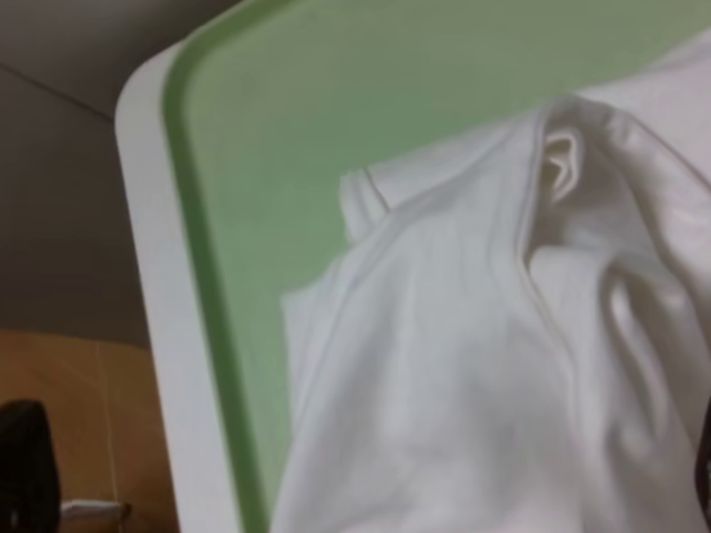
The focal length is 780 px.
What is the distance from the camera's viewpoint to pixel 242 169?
1.164 ft

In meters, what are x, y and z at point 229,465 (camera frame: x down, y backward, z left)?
(0.082, -0.326, 0.052)

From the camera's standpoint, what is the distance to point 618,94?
0.927 ft

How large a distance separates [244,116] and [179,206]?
5.2 centimetres

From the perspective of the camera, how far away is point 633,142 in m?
0.273

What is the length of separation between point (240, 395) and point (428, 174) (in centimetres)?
12.2

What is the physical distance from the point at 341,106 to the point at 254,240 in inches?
2.75

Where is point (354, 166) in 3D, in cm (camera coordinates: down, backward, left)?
(-4.2, -32.7, 0.0)

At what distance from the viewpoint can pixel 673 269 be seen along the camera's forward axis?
0.260 meters

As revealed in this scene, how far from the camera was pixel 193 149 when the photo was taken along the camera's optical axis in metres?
0.374

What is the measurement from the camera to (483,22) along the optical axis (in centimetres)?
31.6

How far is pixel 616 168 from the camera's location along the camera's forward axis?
0.888ft

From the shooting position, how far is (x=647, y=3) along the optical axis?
0.289m

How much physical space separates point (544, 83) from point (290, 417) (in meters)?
0.166

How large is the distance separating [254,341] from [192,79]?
0.454ft

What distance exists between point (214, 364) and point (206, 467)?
0.140 feet

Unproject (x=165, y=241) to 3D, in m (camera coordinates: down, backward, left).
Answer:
(-0.012, -0.360, 0.088)

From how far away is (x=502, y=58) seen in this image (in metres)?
0.311
